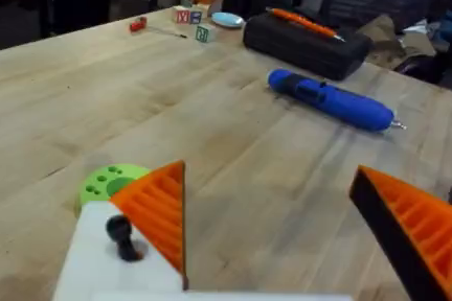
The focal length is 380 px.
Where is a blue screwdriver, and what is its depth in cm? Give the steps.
Position in the image: (345, 106)
Endpoints: (267, 79), (405, 126)
Size in the image = √((405 - 267)² + (126 - 79)²) = 146 px
Real size ≈ 23.8 cm
Depth = focal length · real size / size in the image = 380 · 23.8 / 146 = 61.9 cm
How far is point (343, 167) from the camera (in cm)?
51.1
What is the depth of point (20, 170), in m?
0.416
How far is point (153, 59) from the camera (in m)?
0.715
